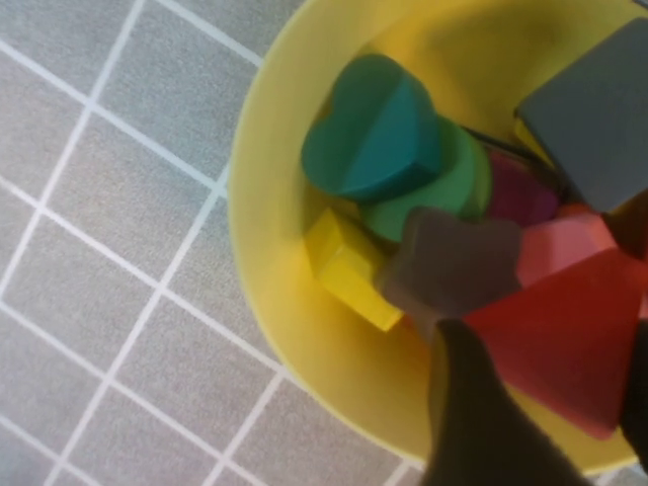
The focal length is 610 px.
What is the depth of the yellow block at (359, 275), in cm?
15.4
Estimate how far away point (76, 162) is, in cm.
19.7
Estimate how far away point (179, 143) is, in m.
0.188
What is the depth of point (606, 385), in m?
0.116
